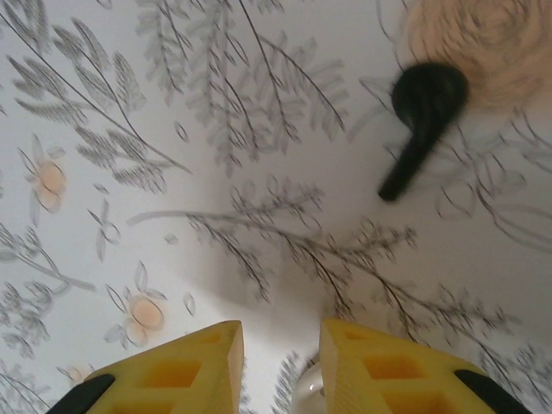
Give me the difference in range between the spot at x=36, y=285 and the spot at x=390, y=378, the first being farther. (Unit: cm)

about 5.6 centimetres

camera to the spot at x=269, y=256 distance pls
(Unit: cm)

about 9.9 centimetres

Estimate the distance from the camera to the spot at x=220, y=281. (Unit: cm)

about 10.5 centimetres

Any idea how far the spot at x=269, y=256 is from the spot at x=36, y=285? (Unit: cm)

about 9.7 centimetres

